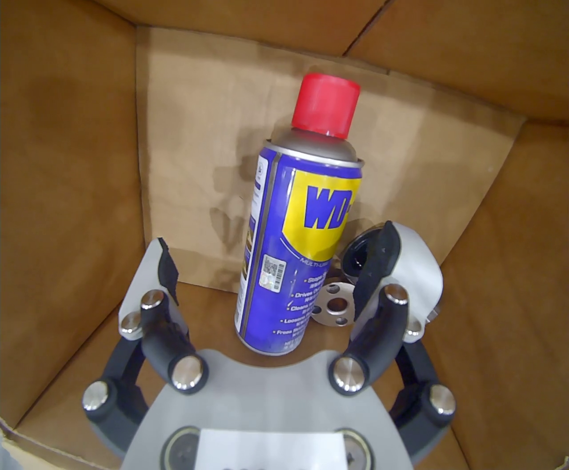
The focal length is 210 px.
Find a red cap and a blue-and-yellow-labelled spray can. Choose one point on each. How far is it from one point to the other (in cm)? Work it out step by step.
Red cap: pixel (326, 102), depth ≈ 10.5 cm
Blue-and-yellow-labelled spray can: pixel (309, 170), depth ≈ 10.4 cm
Gap in the image plane ≈ 3.7 cm
Depth gap = 10.5 − 10.4 = 0.1 cm
Total distance = √(gap in the image plane² + depth gap²) = √(3.7² + 0.1²) = 3.7 cm
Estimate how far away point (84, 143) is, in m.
0.119
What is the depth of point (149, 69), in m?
0.143
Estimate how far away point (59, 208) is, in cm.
11.2
